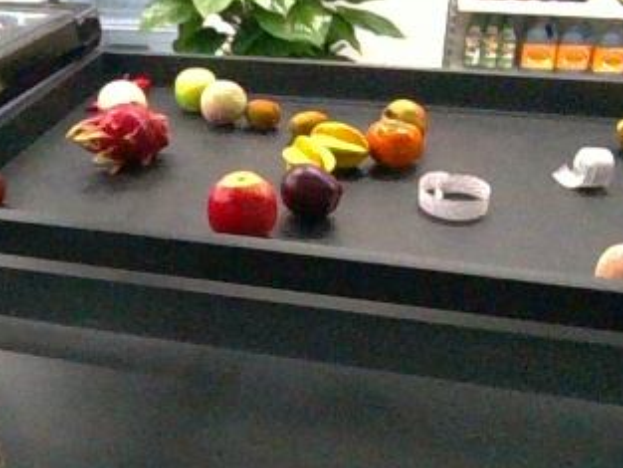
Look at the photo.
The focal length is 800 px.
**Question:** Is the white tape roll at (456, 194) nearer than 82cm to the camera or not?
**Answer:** no

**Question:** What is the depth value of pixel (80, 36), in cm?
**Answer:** 156.6

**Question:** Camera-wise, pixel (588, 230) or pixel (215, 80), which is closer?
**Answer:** pixel (588, 230)

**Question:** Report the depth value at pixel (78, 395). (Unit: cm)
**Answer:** 76.2

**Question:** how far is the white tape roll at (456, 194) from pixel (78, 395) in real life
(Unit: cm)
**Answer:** 63.1

